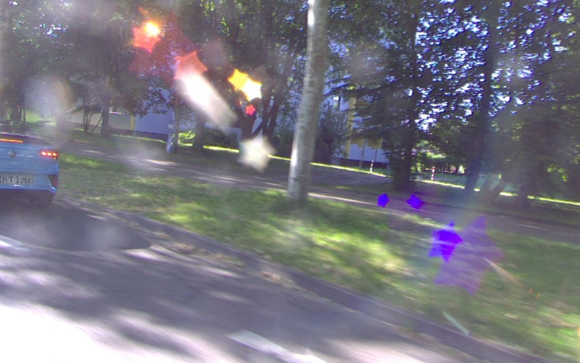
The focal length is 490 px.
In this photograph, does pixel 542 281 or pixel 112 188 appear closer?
pixel 542 281

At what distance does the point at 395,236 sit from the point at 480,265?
2.09 m

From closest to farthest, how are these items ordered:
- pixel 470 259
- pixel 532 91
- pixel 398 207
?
pixel 470 259 → pixel 398 207 → pixel 532 91

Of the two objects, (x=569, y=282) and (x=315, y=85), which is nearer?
(x=569, y=282)

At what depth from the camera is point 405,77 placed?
17.4 meters

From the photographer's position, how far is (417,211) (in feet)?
45.0

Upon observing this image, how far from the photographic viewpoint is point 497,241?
31.6 ft

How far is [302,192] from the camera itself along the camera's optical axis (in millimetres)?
10097

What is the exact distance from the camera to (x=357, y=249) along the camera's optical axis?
7384 millimetres

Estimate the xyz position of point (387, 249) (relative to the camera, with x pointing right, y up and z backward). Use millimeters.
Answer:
(1504, -1003, -7550)

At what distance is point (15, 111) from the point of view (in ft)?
115

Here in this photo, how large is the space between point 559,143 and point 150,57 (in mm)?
24194

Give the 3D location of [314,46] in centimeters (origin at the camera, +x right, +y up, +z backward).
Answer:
(48, 252, -940)

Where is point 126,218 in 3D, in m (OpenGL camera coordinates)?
(-2.87, -0.61, -8.85)

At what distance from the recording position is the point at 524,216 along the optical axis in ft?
48.2

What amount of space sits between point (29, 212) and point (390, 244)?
6.06 metres

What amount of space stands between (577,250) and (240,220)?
6624 millimetres

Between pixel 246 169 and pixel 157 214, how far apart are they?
12.4m

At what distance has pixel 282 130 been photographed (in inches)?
1471

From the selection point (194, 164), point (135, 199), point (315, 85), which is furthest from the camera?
point (194, 164)

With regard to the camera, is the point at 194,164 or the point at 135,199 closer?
the point at 135,199

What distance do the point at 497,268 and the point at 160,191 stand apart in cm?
815

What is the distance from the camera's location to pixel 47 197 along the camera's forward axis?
8.19 m
